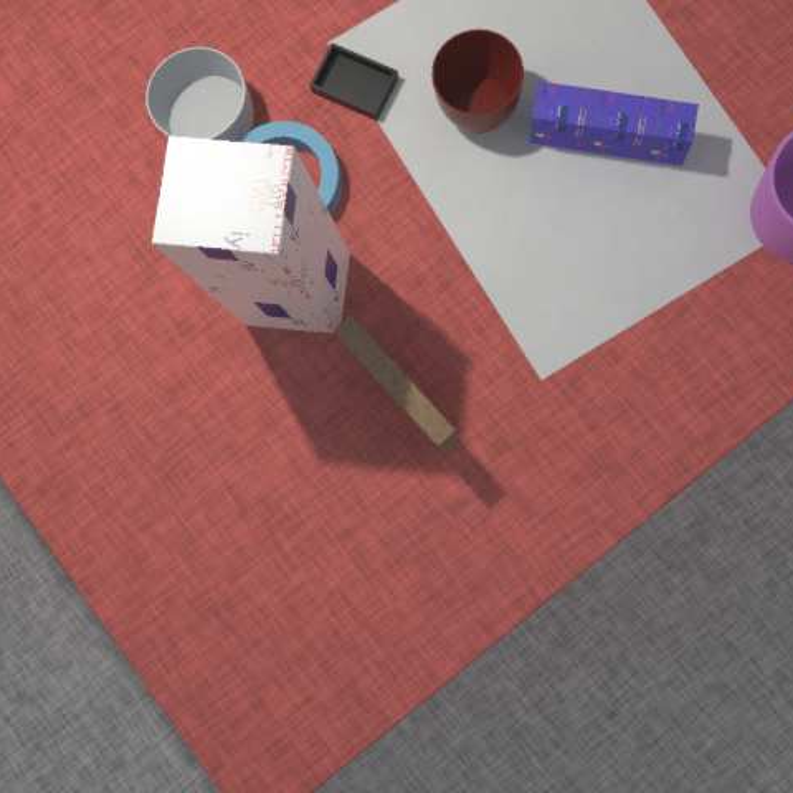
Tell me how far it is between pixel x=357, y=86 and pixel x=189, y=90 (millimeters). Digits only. 164
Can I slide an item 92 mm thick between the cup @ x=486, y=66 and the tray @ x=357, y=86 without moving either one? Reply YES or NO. NO.
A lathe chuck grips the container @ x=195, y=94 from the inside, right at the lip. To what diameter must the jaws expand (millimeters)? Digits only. 89
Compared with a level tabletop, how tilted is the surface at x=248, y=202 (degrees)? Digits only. 0
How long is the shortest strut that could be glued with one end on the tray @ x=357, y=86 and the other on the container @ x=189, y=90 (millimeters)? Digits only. 56
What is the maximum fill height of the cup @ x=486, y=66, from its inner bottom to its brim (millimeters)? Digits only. 63
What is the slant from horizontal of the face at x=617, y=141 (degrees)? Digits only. 90
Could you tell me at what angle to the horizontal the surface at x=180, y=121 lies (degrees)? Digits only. 0
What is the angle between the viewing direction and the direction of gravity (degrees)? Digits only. 11
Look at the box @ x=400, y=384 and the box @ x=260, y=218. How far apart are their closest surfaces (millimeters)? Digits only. 17
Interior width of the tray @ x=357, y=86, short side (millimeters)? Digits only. 42
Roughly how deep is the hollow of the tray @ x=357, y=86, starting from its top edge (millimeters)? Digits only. 13
